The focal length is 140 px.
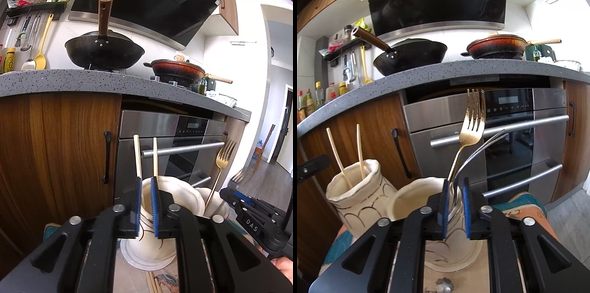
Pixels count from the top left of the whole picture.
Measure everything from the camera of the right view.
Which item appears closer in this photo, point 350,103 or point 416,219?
point 416,219

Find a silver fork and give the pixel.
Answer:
[479,151]

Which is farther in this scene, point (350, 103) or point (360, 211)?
point (350, 103)

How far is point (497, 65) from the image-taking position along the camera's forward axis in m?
0.297

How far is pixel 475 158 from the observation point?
0.414m

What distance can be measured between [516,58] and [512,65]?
0.354 metres

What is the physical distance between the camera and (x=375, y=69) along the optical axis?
763 mm

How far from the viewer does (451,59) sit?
0.796 meters

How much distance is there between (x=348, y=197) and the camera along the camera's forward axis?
10.4 centimetres

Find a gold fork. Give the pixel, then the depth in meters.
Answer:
(472,126), 0.144 meters

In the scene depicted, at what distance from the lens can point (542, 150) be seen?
433 millimetres

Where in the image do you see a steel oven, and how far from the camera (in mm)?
(513, 139), 406 mm

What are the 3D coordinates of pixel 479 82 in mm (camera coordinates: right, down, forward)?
(122, -226, 442)

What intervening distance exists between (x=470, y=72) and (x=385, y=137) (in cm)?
28.0

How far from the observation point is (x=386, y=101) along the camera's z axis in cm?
33.4

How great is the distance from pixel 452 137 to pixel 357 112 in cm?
27.8

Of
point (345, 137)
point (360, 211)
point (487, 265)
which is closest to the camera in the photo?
point (360, 211)

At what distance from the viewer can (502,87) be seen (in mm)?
388

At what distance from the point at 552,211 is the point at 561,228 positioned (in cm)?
14.5

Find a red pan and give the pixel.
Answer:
[497,47]

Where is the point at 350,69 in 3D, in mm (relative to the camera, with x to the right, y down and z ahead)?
(-659, -526, 692)
